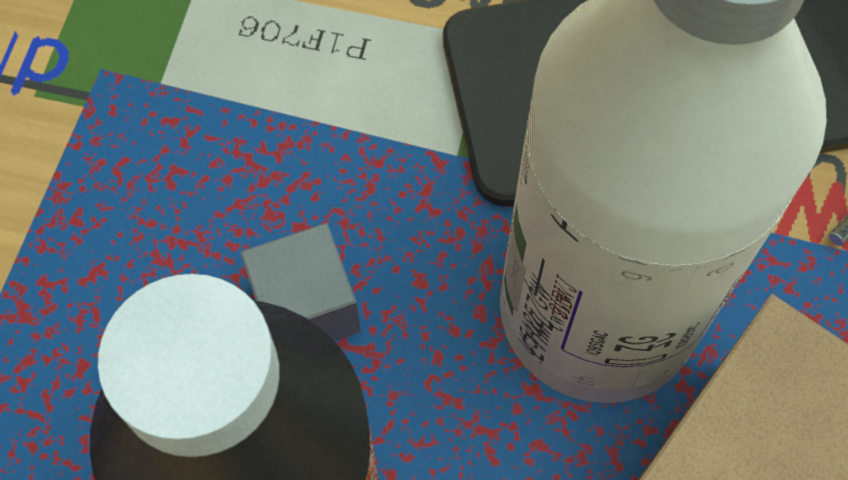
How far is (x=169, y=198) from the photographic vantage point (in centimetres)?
40.6

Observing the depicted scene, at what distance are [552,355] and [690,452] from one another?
0.06 m

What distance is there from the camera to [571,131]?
10.10 inches

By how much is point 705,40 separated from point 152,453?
0.13 metres

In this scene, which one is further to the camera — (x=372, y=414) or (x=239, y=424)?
(x=372, y=414)

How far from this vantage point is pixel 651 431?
37.3 centimetres

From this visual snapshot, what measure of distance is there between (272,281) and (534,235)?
0.10 m

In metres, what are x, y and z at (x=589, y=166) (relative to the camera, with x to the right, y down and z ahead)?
(0.035, -0.016, 0.255)

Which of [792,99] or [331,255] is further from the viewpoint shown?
[331,255]

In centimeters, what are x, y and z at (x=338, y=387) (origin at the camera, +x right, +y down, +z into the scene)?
(-1.8, 3.1, 24.8)

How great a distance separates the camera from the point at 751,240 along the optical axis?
10.72 inches

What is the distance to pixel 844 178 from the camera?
0.41 metres

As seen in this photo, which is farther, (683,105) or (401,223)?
(401,223)

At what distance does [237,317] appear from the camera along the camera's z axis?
0.21 m

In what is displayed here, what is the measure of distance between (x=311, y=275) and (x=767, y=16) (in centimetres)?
18.5

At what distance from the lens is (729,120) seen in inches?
9.37

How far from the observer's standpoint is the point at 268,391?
212 mm
